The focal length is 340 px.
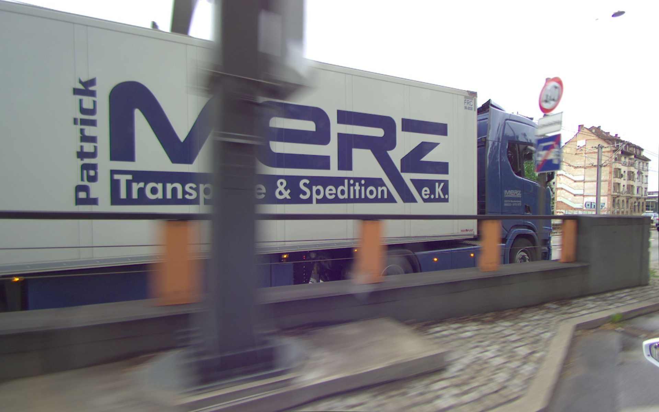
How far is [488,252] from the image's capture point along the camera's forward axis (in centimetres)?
469

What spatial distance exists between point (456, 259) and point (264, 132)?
18.2 feet

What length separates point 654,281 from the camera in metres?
6.63

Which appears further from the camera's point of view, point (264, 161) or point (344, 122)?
point (344, 122)

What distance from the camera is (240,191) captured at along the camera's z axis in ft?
7.39

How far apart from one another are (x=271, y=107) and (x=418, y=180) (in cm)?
442

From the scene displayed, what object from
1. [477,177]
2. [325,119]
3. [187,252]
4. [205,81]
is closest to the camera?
[205,81]

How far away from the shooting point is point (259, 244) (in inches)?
87.9

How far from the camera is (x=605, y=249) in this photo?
5.76 m

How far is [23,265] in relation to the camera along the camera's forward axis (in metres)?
3.72

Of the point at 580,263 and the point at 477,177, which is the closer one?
the point at 580,263

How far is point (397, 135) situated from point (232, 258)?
11.3 feet

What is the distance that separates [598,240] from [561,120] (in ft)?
6.66

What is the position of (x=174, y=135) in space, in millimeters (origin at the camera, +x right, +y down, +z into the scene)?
(-2025, -906, 4346)

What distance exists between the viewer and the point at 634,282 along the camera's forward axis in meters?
6.22

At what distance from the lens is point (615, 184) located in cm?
7827

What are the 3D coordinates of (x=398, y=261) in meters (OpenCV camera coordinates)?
(1.20, 0.92, 6.09)

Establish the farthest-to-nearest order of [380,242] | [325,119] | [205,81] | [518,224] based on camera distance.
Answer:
[518,224] → [325,119] → [380,242] → [205,81]

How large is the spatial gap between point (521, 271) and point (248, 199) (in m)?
4.18

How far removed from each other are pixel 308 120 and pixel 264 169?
302cm

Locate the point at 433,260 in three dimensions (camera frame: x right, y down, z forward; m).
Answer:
(1.96, 0.96, 6.50)

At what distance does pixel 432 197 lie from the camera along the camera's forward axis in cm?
643
